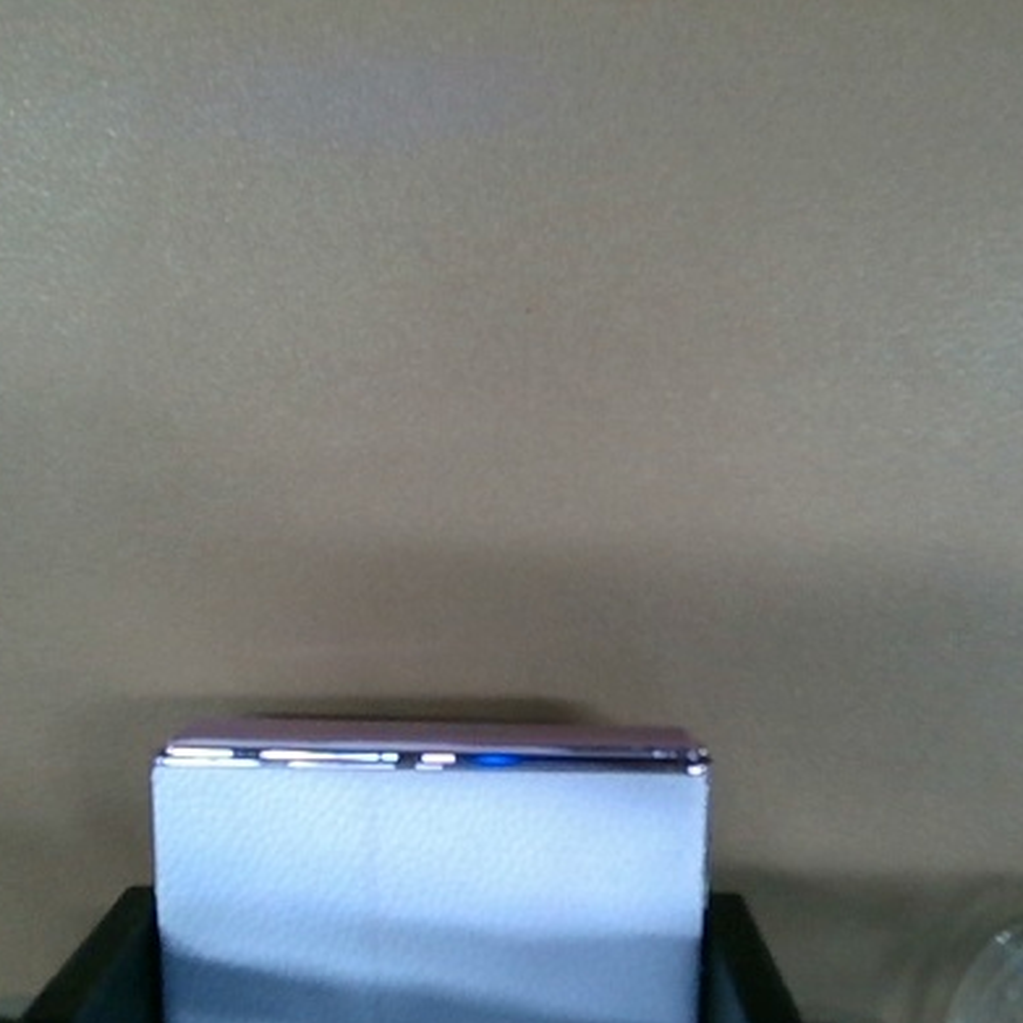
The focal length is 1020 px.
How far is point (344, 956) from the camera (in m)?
0.133
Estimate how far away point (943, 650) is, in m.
0.162
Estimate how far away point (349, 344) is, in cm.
14.9
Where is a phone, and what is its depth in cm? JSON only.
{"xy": [433, 924], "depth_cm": 13.3}
